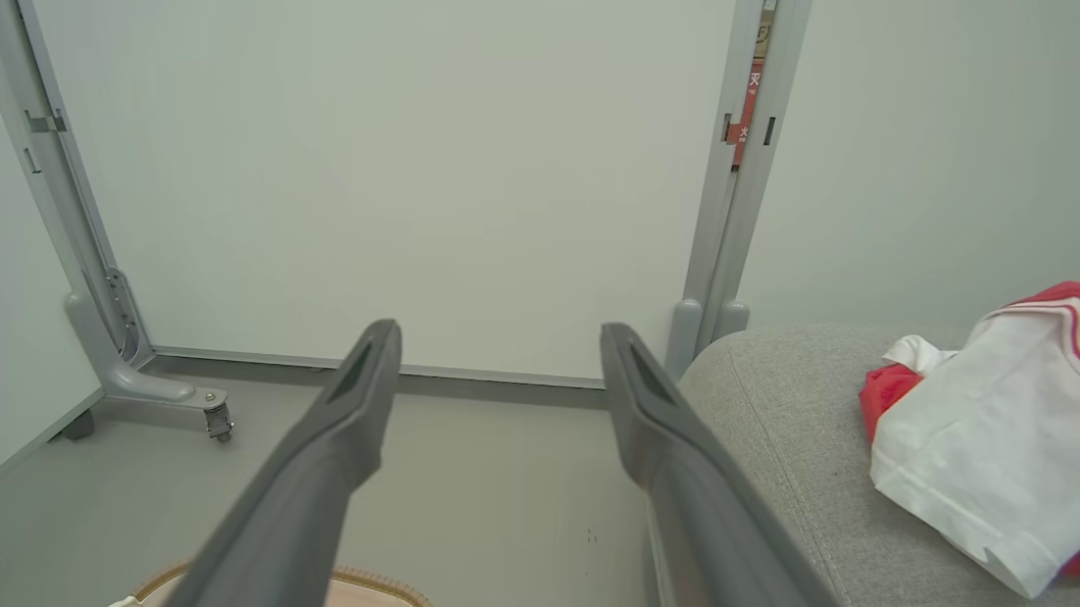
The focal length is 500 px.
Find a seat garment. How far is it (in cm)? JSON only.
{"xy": [1003, 448], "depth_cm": 23.6}
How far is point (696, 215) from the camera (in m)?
0.694
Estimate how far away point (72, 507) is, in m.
0.709
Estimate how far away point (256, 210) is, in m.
0.784
